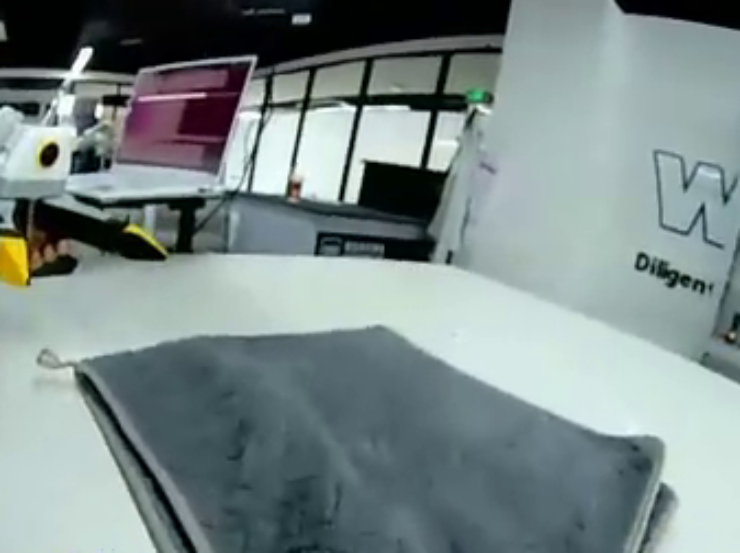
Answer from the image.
line length the point at [558, 27] to the point at [738, 321] (m) = 2.08
range to the point at [501, 143] (m) = 2.85
distance from the point at [203, 527] to the point at [354, 363] (m) = 0.25
the point at [460, 281] depth estimate (m) = 1.09
d_depth(the point at [416, 64], the point at [738, 321]) (m) = 2.40
farther from viewpoint the point at [354, 363] vs the point at [203, 527] = point at [354, 363]
